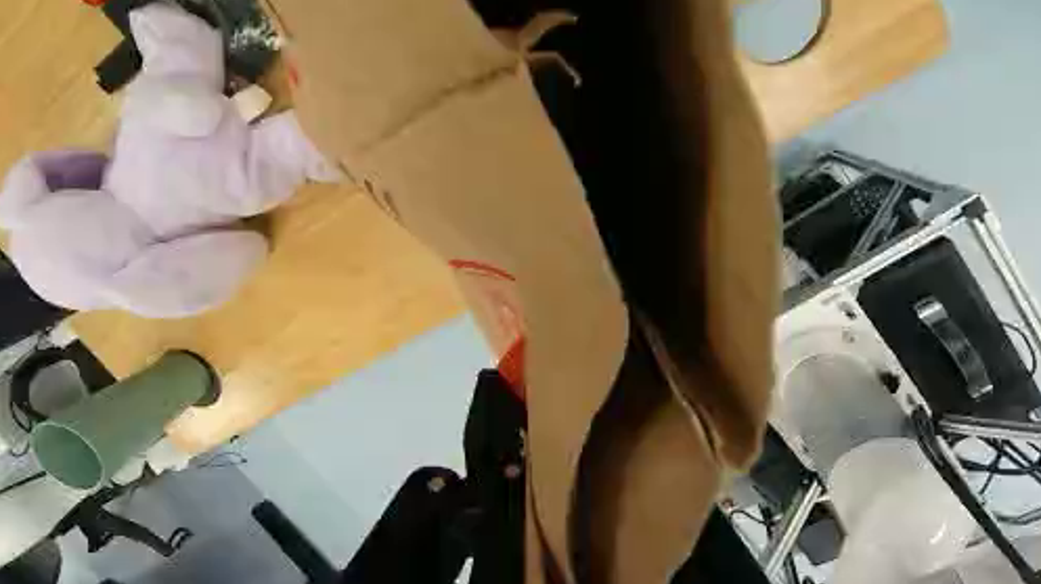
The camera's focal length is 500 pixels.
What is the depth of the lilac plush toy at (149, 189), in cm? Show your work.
True size ≈ 23.1 cm
Edge pixels: (49, 298), (231, 101)
Size in pixels = sqrt((231 - 49)^2 + (298 - 101)^2) = 268 px
Depth = focal length * true size / size in pixels = 500 * 23.1 / 268 = 43.1 cm
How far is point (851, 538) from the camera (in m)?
0.46
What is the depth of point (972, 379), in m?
0.70
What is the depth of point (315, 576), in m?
1.82
